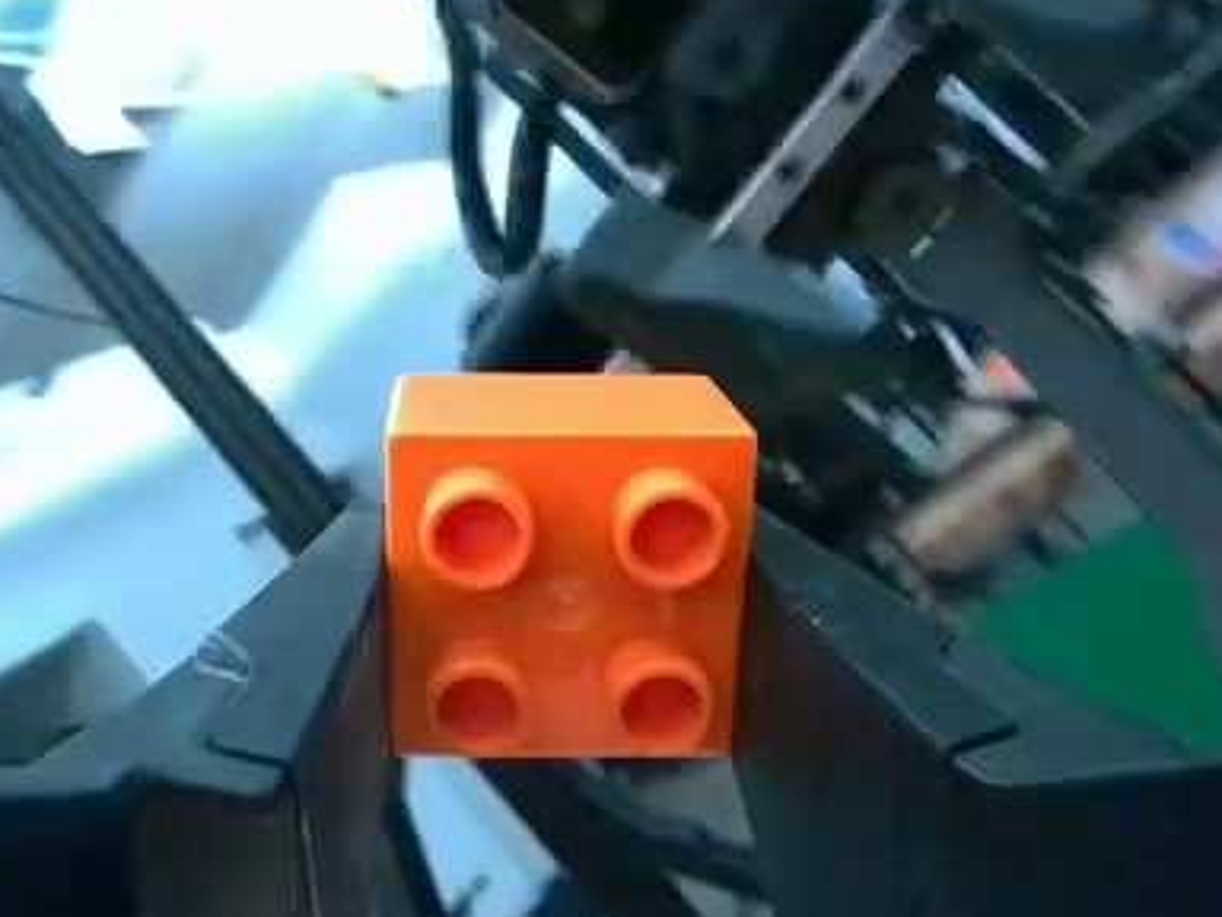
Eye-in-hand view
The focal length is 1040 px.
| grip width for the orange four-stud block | 32 mm |
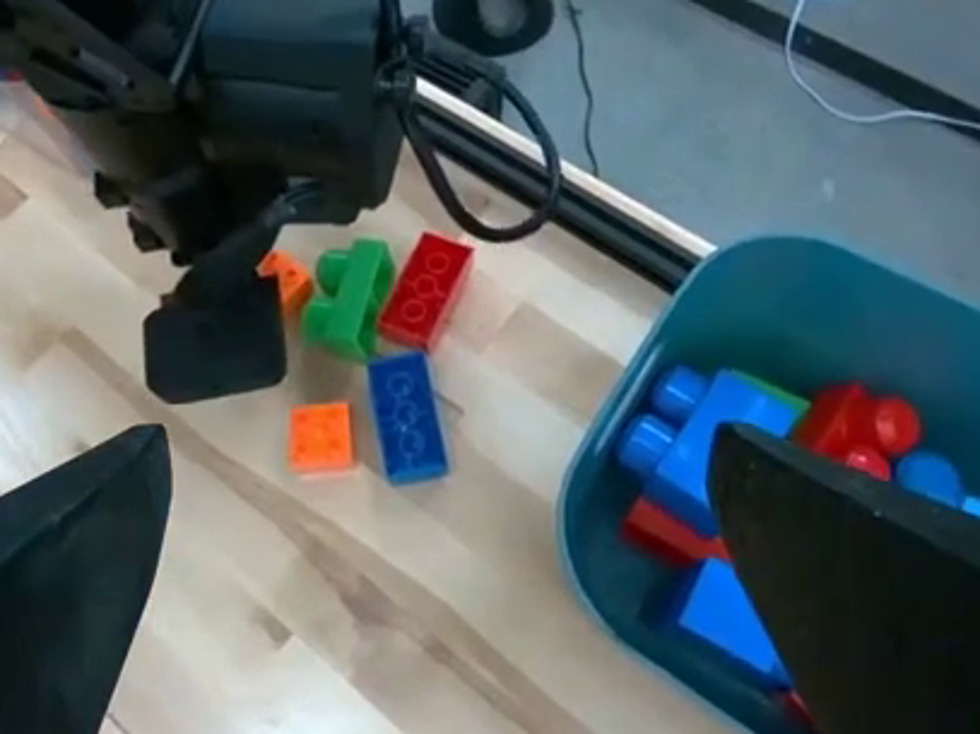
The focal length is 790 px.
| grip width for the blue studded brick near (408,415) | 34 mm |
